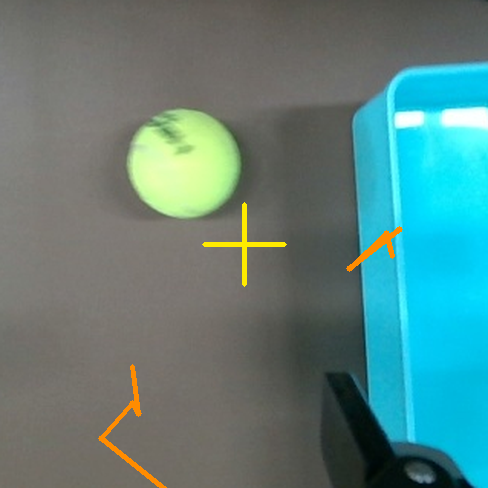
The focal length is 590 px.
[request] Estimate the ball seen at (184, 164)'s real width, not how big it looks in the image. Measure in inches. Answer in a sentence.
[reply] The width of the ball seen at (184, 164) is 2.8 in.
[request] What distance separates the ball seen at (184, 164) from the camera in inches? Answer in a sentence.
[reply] Along the camera's viewing axis, the ball seen at (184, 164) is 13.6 in out.
